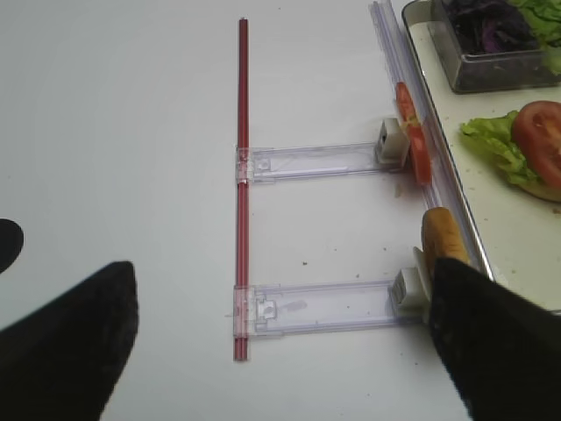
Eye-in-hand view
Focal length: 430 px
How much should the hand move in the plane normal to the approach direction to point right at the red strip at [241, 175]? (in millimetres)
It's 33 mm to the left and 51 mm down.
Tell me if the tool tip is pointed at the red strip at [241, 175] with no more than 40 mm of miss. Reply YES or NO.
NO.
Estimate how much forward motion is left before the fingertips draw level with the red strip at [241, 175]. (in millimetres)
The red strip at [241, 175] is 242 mm ahead.
